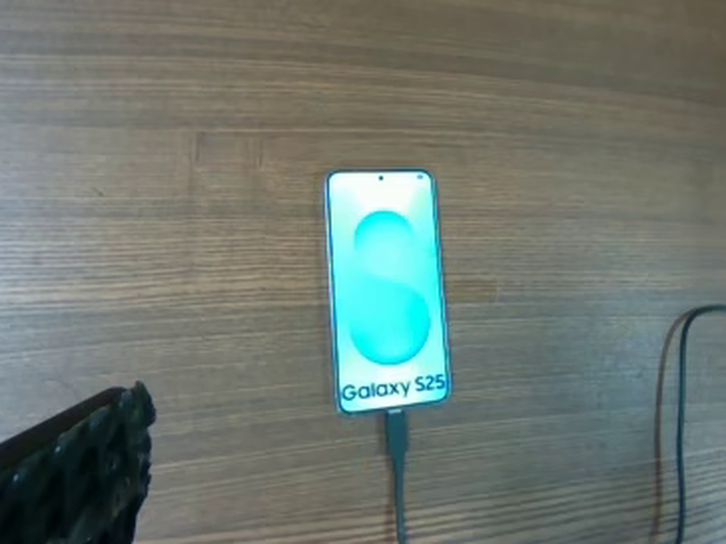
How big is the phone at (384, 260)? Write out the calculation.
Actual span ≈ 14.4 cm
Edge pixels: (379, 171), (393, 408)
Apparent span = √((393 - 379)² + (408 - 171)²) = 237 px
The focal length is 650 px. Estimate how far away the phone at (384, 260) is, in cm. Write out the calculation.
Distance = focal length · actual span / apparent span = 650 · 14.4 / 237 = 39.5 cm
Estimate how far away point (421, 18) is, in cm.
44.7
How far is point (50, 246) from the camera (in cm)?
34.0
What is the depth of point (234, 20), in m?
0.398
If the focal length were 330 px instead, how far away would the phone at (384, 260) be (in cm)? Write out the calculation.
Distance = focal length · actual span / apparent span = 330 · 14.4 / 237 = 20.1 cm
